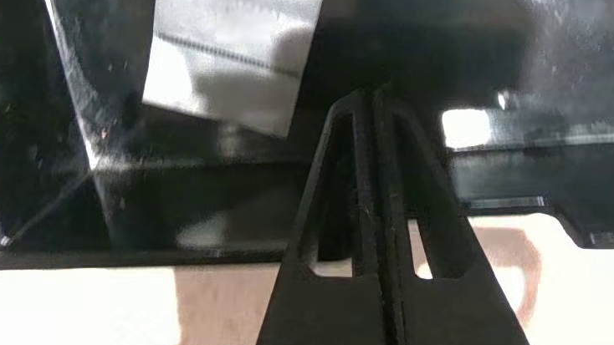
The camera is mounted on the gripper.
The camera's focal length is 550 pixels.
depth to pixel <35, 342>: 200 mm.
depth to the white green-labelled sachet @ <243, 14>: 142 mm.
depth to the glossy black open box @ <40, 163>: 146 mm.
depth to pixel <329, 53>: 145 mm.
depth to pixel <277, 49>: 146 mm.
depth to pixel <99, 197>: 151 mm.
